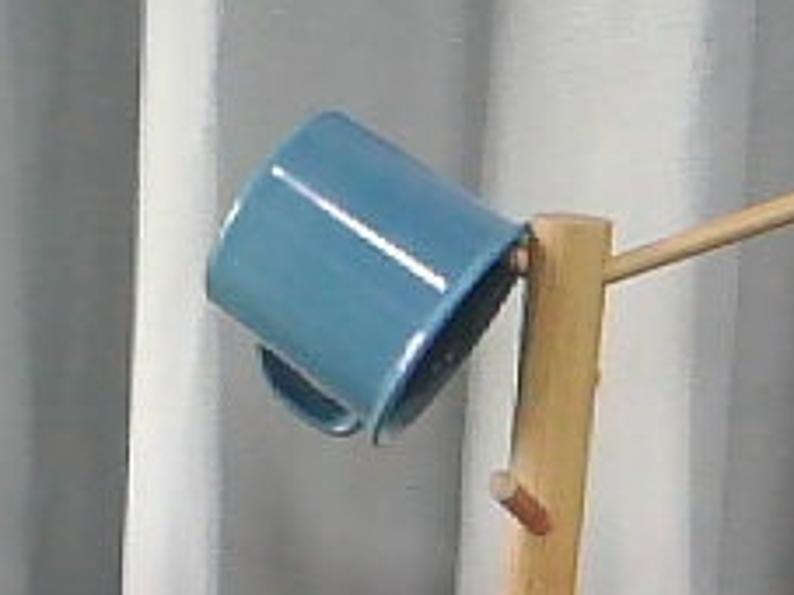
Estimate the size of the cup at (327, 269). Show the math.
Physical span ~ 7.5 cm
Opposite edges: (234, 210), (462, 354)
Span in pixels = sqrt((462 - 234)**2 + (354 - 210)**2) = 270 px
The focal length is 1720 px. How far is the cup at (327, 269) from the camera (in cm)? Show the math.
Distance = focal length * physical span / span in pixels = 1720 * 7.5 / 270 = 47.8 cm
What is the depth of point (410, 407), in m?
0.486
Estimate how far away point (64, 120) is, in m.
0.676
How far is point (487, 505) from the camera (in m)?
0.656
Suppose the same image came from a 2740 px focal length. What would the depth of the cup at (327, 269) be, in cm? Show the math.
Distance = focal length * physical span / span in pixels = 2740 * 7.5 / 270 = 76.1 cm
